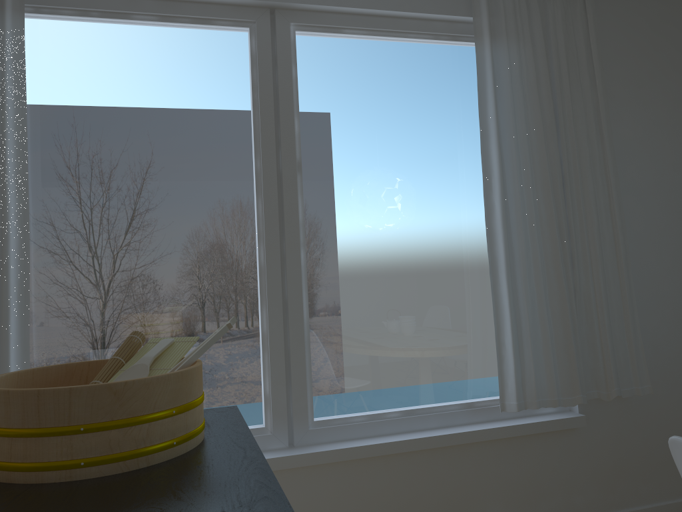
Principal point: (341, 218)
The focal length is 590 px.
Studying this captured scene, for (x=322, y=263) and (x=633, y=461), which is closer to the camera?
(x=322, y=263)

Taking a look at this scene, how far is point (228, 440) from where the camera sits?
42.0 inches

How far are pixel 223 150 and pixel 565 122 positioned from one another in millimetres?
1637

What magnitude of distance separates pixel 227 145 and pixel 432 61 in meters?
1.09

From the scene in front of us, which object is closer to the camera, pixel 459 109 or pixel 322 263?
pixel 322 263

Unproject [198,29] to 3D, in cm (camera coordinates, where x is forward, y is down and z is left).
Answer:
(259, -83, 62)

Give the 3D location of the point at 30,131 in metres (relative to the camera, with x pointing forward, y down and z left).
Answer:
(2.36, -0.35, 1.24)

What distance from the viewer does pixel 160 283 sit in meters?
2.43

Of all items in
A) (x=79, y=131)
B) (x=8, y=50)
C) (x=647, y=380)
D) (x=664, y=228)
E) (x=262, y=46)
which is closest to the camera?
(x=8, y=50)

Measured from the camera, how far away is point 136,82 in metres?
2.49

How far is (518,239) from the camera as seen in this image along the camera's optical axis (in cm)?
270

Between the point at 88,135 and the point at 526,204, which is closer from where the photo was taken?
the point at 88,135

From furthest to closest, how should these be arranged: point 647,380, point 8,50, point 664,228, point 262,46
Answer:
1. point 664,228
2. point 647,380
3. point 262,46
4. point 8,50

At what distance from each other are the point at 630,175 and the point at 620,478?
1.48 meters

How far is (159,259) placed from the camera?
7.99ft

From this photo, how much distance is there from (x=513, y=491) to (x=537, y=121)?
170 centimetres

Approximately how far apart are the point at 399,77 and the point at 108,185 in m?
1.41

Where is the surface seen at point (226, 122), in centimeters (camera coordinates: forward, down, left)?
(258, -42, 50)

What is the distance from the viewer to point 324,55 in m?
2.74

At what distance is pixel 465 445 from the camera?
261cm

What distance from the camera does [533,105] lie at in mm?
2817

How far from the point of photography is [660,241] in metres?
3.02

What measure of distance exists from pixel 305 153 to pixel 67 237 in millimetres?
1046
